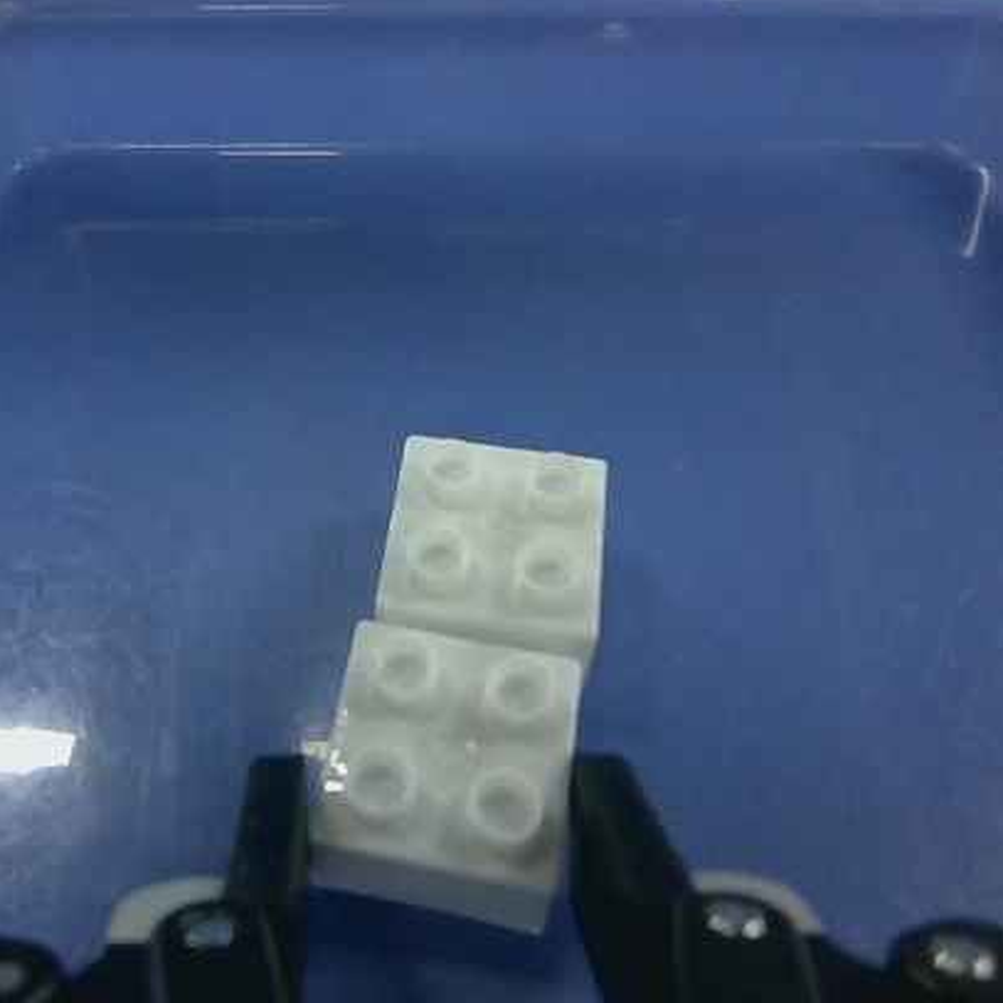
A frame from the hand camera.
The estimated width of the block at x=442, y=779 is 3.1 cm.
